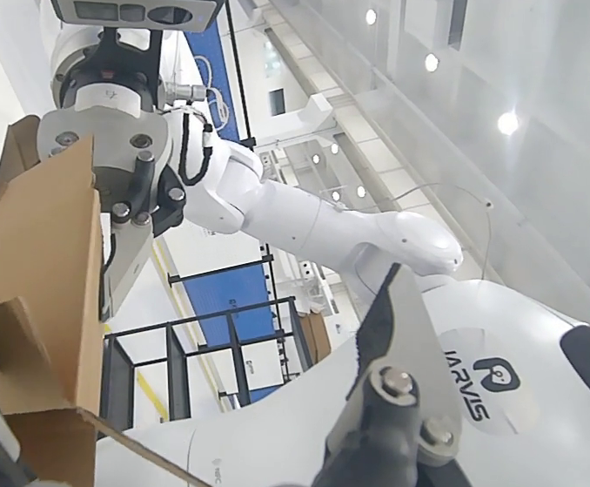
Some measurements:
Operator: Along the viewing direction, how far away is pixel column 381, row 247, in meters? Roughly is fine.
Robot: 0.6
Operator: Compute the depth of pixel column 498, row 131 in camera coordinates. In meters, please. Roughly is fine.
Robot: 5.0
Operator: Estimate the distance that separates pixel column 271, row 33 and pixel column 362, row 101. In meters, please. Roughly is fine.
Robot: 1.8
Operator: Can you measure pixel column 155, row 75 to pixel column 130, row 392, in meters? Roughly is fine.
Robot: 2.2
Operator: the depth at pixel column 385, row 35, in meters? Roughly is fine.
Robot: 6.0
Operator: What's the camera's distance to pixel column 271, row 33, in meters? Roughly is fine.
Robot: 6.7
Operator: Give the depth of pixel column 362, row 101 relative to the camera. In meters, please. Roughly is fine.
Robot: 6.6
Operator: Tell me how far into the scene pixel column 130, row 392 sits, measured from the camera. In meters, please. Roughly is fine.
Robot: 2.1
